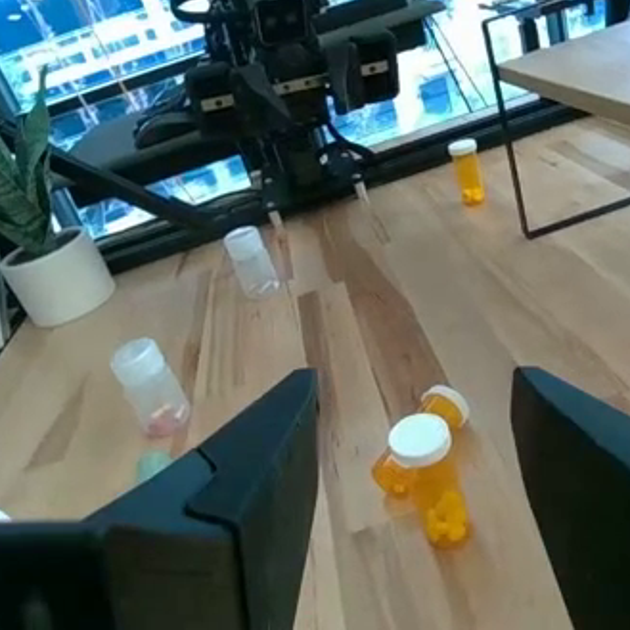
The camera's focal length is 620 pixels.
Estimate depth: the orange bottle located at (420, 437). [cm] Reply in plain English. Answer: 26.7 cm from the camera.
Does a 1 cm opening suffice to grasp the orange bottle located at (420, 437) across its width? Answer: No
